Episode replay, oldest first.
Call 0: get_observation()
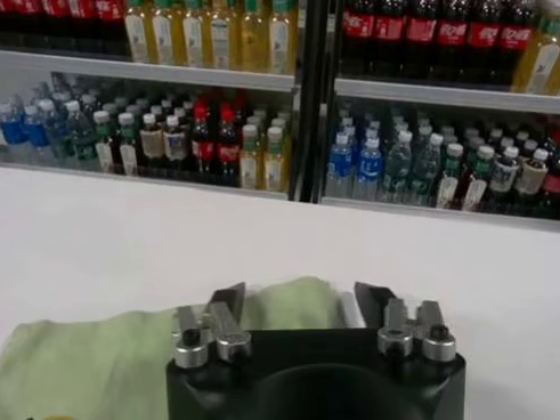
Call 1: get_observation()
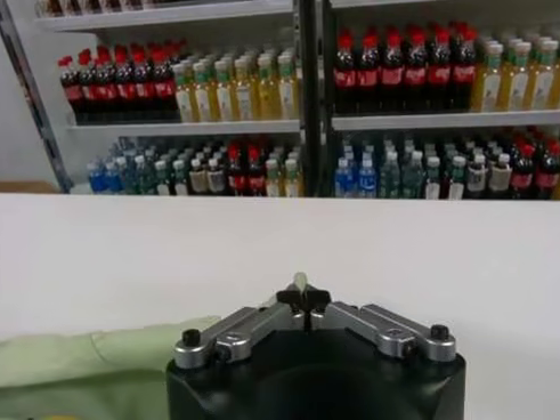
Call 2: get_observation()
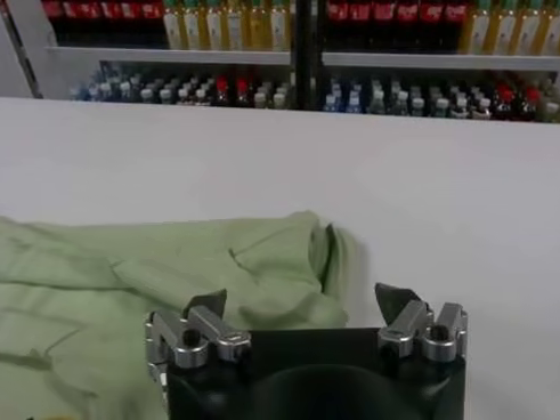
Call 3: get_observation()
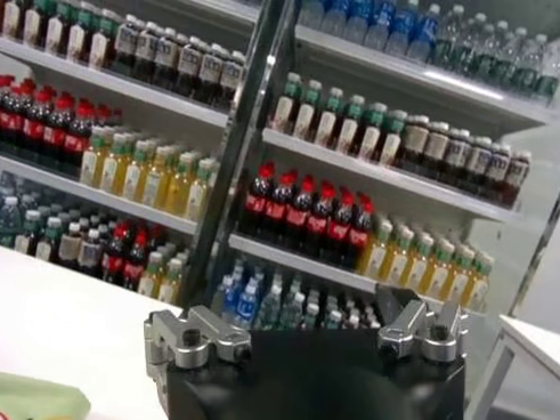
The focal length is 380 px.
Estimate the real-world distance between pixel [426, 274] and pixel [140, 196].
983 millimeters.
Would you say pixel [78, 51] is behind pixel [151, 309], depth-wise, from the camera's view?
Yes.
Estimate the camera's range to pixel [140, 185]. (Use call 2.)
460 millimeters.
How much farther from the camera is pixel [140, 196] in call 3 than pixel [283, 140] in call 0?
205 millimeters.
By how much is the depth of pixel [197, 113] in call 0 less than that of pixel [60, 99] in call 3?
256 millimeters.
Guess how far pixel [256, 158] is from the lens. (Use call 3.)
1207 millimeters.
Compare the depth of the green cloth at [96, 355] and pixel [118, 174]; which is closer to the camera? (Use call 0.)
The green cloth at [96, 355].
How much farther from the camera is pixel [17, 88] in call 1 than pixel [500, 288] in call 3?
939 millimeters.
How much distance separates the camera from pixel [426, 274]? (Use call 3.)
1240 millimeters.
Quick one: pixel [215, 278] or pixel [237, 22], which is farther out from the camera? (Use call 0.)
Pixel [237, 22].
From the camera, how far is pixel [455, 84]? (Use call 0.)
907 millimeters.
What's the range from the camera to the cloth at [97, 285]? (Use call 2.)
332 millimeters.
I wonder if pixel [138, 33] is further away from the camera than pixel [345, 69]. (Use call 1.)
Yes.
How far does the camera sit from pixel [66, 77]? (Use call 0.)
1369 millimeters.
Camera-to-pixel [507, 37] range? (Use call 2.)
1142 millimeters.
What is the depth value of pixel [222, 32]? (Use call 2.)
1278 millimeters.
